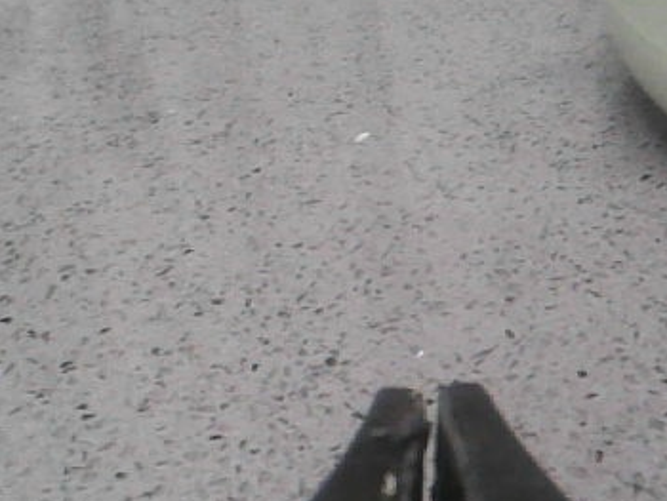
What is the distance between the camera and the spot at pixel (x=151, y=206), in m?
0.252

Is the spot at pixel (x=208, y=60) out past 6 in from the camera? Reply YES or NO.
YES

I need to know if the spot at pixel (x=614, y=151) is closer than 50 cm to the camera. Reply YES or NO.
YES

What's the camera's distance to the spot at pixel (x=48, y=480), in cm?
17.9

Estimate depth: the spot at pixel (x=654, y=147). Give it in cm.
25.5

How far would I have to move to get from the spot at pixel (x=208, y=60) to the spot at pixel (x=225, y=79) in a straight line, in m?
0.017

